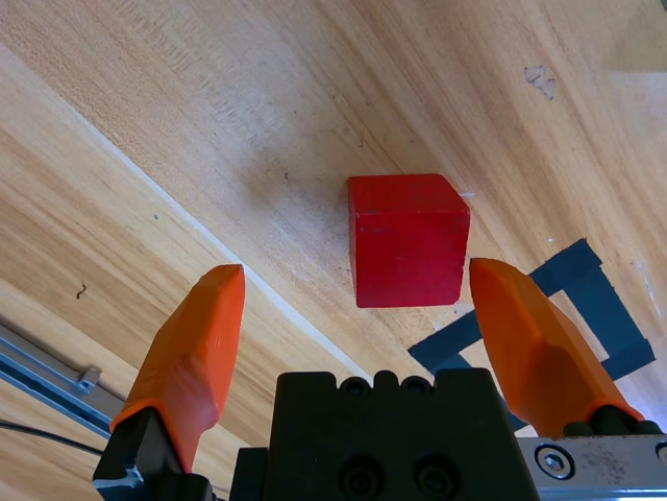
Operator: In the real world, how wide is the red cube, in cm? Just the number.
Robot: 4.1
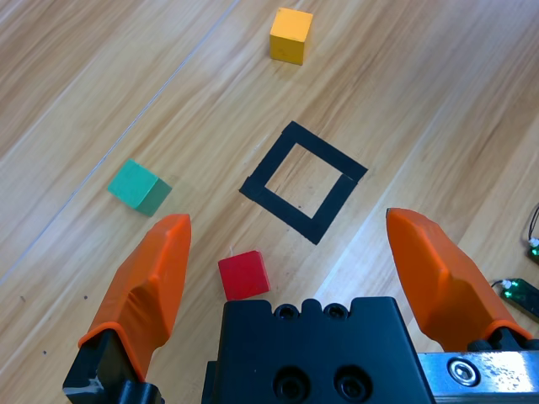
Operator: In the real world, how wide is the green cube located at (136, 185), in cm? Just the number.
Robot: 5.3
